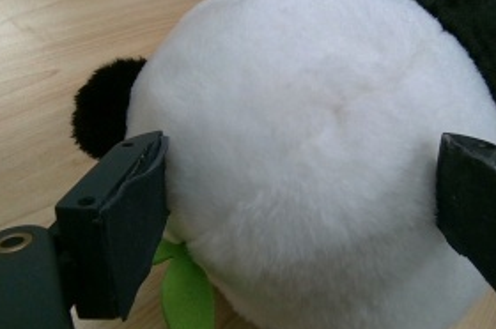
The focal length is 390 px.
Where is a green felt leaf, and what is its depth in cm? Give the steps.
Position in the image: (185, 289)
Opposite edges: (164, 306), (213, 298)
Size in pixels = √((213 - 164)² + (306 - 298)²) = 50 px
Actual size ≈ 1.9 cm
Distance = focal length · actual size / size in pixels = 390 · 1.9 / 50 = 14.8 cm
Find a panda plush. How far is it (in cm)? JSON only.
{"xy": [305, 85], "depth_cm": 9.7}
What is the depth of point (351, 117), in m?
0.10
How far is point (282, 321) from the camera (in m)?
0.11
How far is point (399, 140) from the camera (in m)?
0.10
